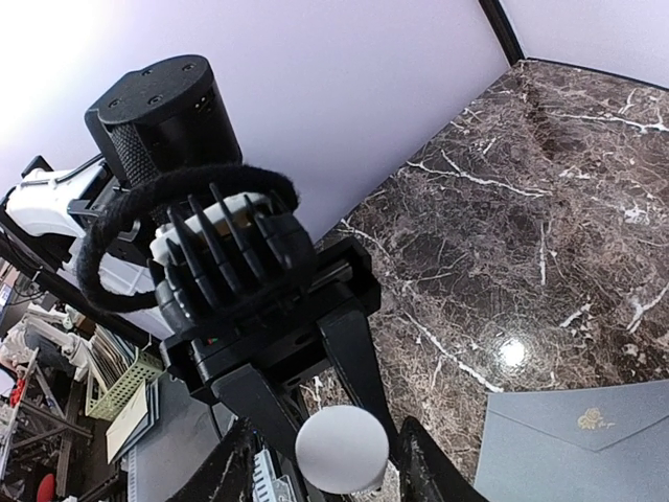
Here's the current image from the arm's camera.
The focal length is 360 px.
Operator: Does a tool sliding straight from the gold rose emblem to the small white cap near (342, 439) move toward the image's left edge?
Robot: yes
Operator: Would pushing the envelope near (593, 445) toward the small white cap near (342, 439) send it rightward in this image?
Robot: no
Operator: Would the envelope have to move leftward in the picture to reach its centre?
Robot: yes
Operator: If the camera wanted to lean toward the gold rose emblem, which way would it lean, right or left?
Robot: right
